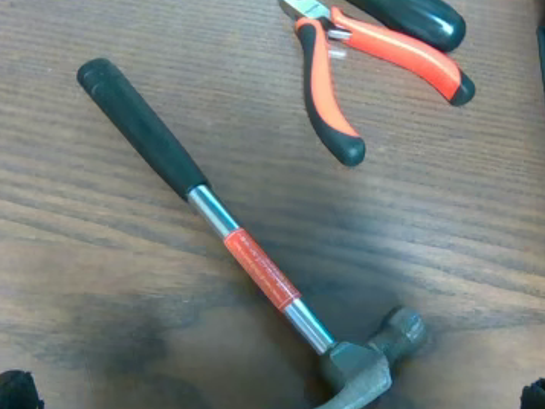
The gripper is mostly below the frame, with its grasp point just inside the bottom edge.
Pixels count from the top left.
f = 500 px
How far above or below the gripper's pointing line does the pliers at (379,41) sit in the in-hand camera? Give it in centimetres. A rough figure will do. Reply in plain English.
Just 5 centimeters up.
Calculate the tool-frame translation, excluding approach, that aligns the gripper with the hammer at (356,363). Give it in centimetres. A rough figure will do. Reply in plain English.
Move the gripper 3 centimeters right and 4 centimeters down.
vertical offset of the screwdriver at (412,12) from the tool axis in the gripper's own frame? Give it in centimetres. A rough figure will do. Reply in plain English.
Move the gripper 6 centimeters up.
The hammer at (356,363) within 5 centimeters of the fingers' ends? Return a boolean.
false
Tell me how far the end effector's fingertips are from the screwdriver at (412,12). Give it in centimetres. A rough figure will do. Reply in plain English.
It's 21 centimeters.
